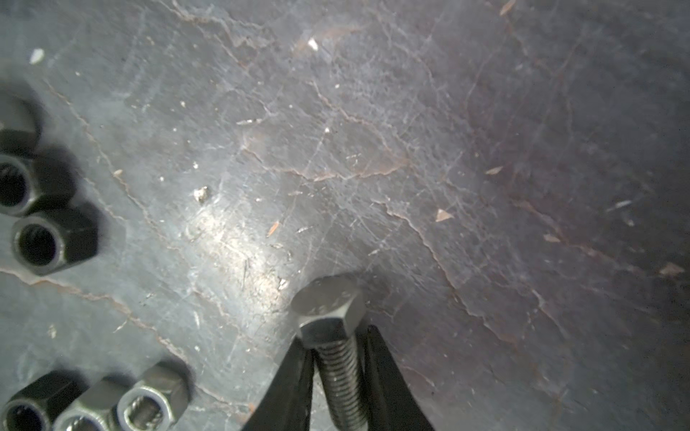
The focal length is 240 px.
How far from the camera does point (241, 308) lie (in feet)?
0.325

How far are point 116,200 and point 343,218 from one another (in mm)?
91

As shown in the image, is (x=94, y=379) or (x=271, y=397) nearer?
(x=271, y=397)

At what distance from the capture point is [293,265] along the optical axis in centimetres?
9.7

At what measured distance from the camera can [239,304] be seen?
9.9 centimetres

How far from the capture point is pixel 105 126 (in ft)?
0.311

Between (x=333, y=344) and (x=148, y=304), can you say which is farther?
(x=148, y=304)

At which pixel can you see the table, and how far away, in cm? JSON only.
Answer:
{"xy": [373, 149], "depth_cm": 9.2}

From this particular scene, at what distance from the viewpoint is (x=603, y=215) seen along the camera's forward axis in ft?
0.298

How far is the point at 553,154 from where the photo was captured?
9.0cm

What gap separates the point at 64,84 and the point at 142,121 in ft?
0.110

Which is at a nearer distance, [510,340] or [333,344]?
[333,344]

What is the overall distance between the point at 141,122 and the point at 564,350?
0.186 meters

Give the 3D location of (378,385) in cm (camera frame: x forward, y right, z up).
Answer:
(7.0, 1.1, -4.8)

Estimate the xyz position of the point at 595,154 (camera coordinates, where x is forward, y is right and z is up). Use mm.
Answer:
(89, 95, 17)

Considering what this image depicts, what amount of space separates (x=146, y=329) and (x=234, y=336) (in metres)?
0.038

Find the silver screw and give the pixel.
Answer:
(327, 304)

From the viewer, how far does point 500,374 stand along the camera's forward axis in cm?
9.8

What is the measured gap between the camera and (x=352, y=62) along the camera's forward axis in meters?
0.089
